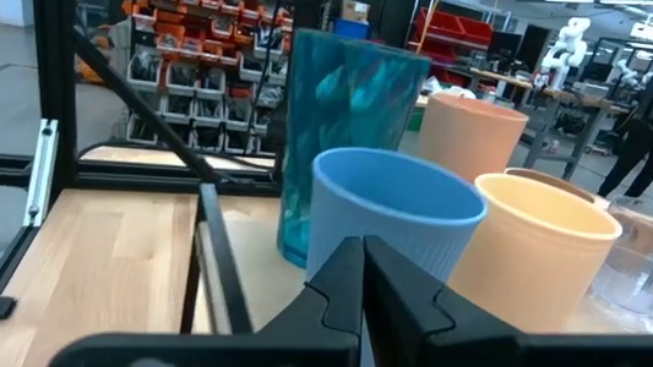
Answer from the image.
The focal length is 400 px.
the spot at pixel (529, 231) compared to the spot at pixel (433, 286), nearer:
The spot at pixel (433, 286)
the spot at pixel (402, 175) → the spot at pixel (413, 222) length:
7 centimetres
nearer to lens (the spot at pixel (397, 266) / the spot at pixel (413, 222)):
The spot at pixel (397, 266)
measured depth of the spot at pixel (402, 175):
22 centimetres
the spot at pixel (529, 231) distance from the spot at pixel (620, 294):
15 centimetres
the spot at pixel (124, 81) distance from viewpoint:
56 centimetres
